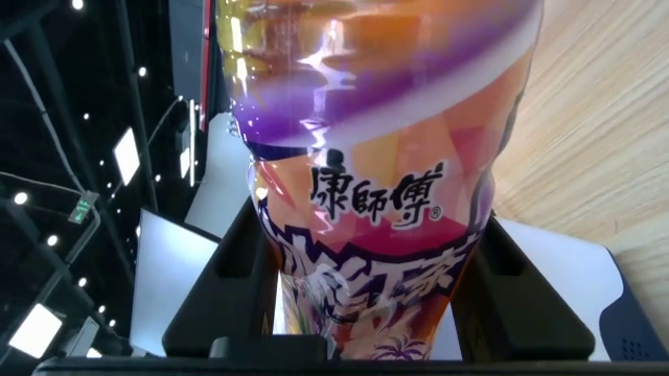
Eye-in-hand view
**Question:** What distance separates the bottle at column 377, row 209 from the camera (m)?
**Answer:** 0.068 metres

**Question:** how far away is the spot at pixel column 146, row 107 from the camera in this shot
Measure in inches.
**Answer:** 139.4 inches

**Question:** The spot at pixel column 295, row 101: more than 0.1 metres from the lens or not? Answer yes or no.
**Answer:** no

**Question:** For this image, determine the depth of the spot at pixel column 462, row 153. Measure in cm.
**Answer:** 6.5 centimetres

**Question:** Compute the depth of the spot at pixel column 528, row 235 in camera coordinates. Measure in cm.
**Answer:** 14.8 centimetres

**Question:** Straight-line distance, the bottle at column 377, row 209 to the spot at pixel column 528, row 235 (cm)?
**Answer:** 11.1 centimetres

